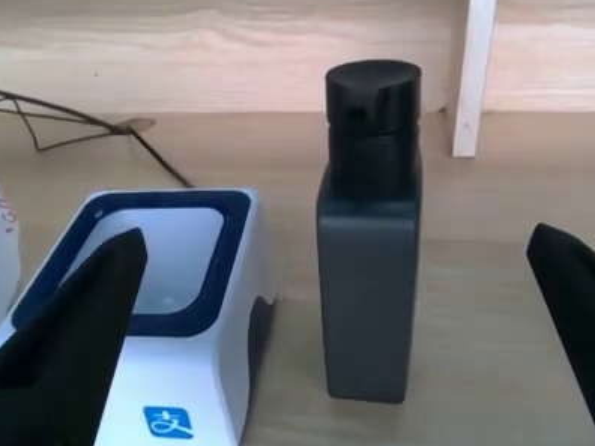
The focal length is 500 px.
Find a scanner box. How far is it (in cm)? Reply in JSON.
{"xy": [202, 322], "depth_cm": 18.3}
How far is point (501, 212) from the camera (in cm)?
32.4
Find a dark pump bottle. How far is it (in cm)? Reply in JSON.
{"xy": [368, 201], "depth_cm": 16.4}
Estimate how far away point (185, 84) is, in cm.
52.2
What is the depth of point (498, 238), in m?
0.30
